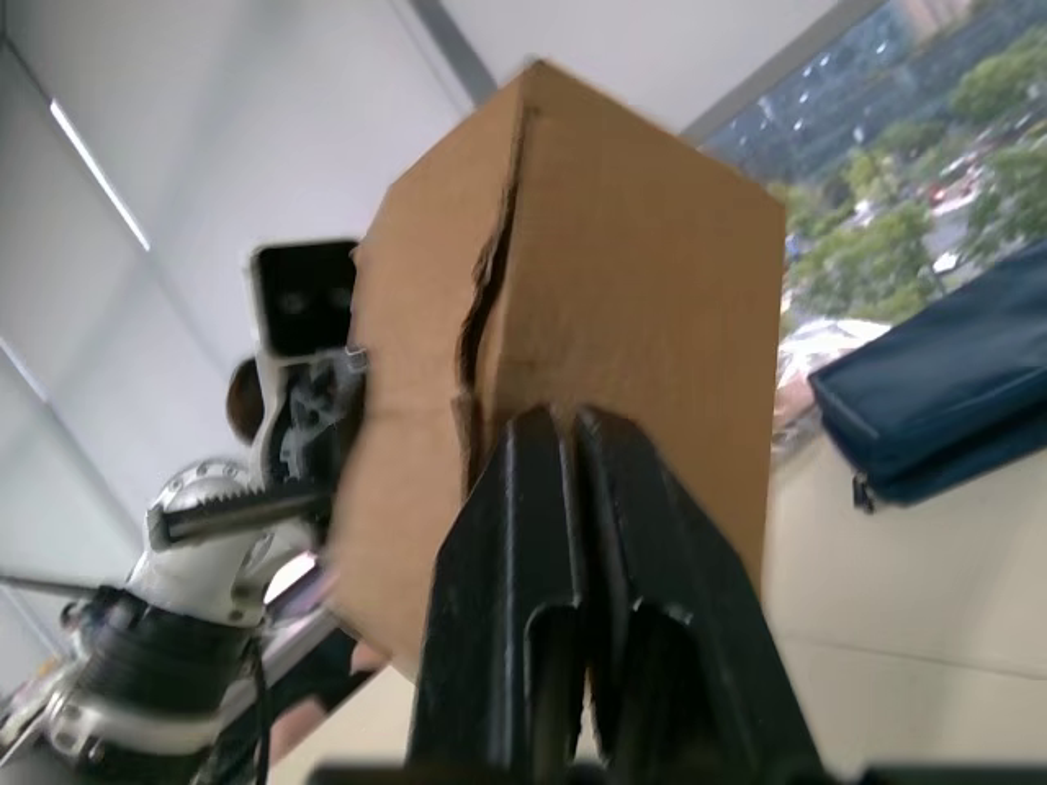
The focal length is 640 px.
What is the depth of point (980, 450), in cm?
40.1
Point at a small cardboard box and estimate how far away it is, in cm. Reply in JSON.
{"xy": [561, 257], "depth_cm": 11.0}
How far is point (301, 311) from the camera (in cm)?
22.3
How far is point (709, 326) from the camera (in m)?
0.129
